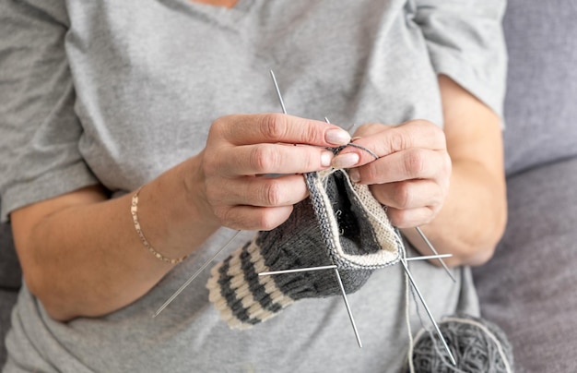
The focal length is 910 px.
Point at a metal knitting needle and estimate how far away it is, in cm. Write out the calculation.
Position in the image: (336, 270)
Edges: (270, 70), (361, 347)
Size in the image = √((361 - 270)² + (347 - 70)²) = 292 px
Physical size ≈ 19.3 cm
Depth = focal length · physical size / size in the image = 910 · 19.3 / 292 = 60.1 cm
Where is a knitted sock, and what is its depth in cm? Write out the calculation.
Position in the image: (306, 246)
Edges: (216, 306), (382, 207)
Size in the image = √((382 - 216)² + (306 - 207)²) = 193 px
Physical size ≈ 13.8 cm
Depth = focal length · physical size / size in the image = 910 · 13.8 / 193 = 65.1 cm
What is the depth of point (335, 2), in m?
0.82
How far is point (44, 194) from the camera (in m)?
0.78
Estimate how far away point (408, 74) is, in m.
0.80
